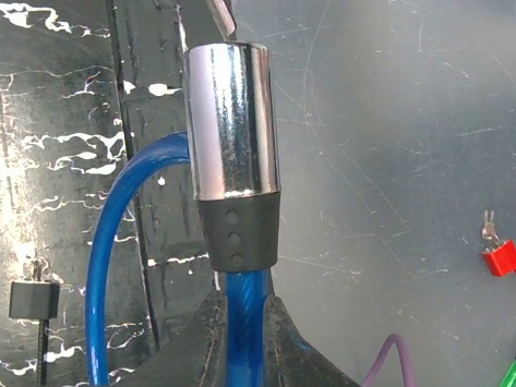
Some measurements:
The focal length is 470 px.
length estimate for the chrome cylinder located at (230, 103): 1.5 inches
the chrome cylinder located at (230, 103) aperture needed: 0.9 inches
